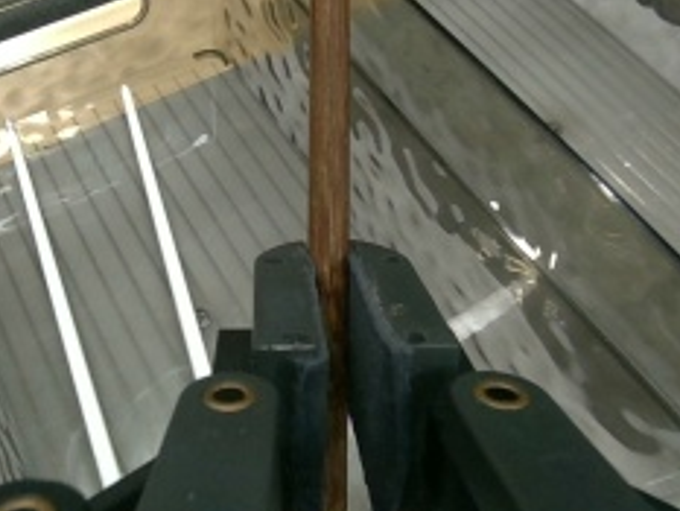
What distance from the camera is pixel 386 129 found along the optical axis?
21.0 cm

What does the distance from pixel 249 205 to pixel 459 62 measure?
0.10 meters

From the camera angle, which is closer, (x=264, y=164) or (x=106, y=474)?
(x=106, y=474)

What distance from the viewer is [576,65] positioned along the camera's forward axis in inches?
13.05

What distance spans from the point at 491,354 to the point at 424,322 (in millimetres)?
143

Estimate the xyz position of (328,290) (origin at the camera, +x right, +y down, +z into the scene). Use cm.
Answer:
(-0.2, 0.5, 9.5)

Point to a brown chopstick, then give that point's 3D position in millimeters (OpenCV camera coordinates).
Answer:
(328, 89), at (-2, -24, 92)

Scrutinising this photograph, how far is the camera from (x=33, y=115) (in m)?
0.27

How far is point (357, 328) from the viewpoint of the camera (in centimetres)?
9.1

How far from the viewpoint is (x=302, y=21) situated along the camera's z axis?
22.6 centimetres

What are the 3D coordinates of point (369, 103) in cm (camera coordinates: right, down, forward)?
(0.9, -5.0, 21.2)

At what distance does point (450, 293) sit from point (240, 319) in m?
0.08

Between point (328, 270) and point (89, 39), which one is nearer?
point (328, 270)

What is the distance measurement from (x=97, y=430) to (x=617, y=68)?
297mm

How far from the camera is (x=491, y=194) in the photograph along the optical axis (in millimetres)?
239

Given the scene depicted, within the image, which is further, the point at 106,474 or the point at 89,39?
the point at 89,39

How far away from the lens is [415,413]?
7.5 cm

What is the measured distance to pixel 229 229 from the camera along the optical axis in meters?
0.26
